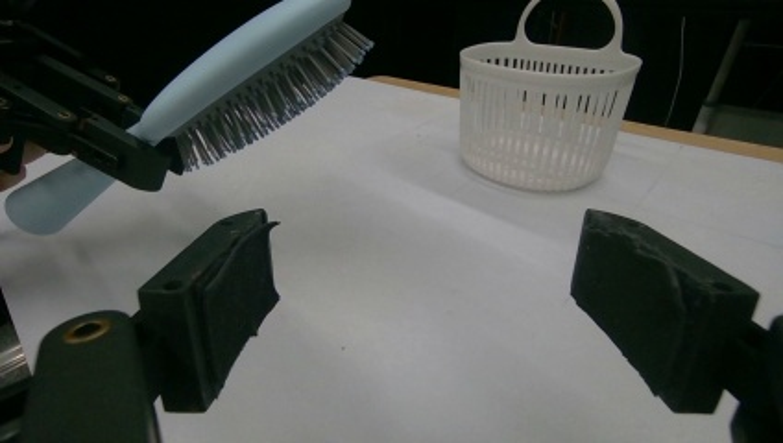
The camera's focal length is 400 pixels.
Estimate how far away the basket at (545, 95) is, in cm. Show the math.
Physical size ≈ 12.2 cm
Edges: (460, 95), (628, 95)
Size in pixels = 628 - 460 = 168 px
Depth = focal length × physical size / size in pixels = 400 × 12.2 / 168 = 29.0 cm
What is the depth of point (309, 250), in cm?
27.0
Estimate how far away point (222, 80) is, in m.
0.17
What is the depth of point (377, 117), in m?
0.49
